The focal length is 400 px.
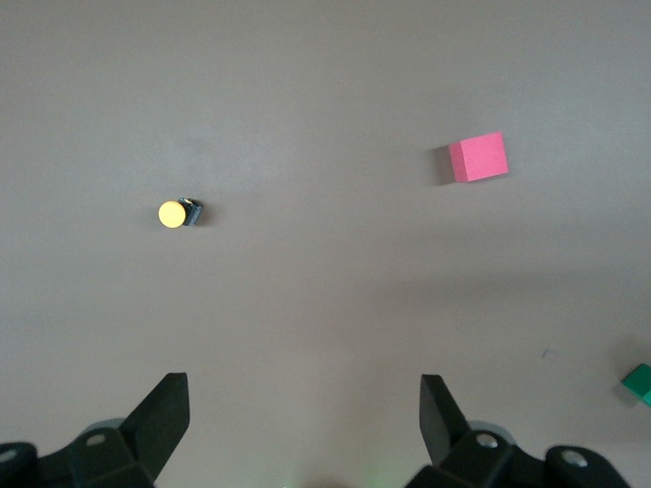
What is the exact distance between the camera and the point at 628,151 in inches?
24.14

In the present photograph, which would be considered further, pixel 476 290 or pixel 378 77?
pixel 476 290

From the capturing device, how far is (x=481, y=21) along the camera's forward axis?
1.936 ft

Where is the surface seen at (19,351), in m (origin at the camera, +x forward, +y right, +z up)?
(0.690, -0.545, -0.182)

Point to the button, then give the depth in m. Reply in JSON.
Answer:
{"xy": [180, 212], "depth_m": 0.562}

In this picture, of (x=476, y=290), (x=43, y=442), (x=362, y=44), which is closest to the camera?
(x=362, y=44)

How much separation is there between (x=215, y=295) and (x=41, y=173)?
346mm

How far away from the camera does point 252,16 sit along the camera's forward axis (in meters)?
0.596

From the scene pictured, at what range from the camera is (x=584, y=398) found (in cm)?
68.0

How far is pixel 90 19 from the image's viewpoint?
60.2cm

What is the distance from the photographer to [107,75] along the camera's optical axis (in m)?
0.614

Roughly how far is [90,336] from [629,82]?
969 mm

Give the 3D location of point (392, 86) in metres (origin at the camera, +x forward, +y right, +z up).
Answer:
(0.608, 0.098, 0.250)

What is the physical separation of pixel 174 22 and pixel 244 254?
0.374 m

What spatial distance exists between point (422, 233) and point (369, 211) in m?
0.093

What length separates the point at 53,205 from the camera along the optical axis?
2.127 feet

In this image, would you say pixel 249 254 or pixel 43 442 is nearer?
pixel 249 254

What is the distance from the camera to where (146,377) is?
693 millimetres
